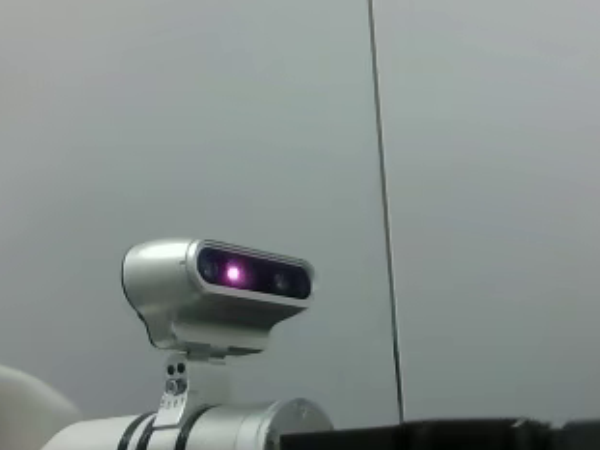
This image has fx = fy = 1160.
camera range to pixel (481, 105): 32.4 inches
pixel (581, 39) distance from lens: 32.5 inches
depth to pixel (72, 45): 31.0 inches
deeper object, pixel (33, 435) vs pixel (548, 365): pixel (548, 365)
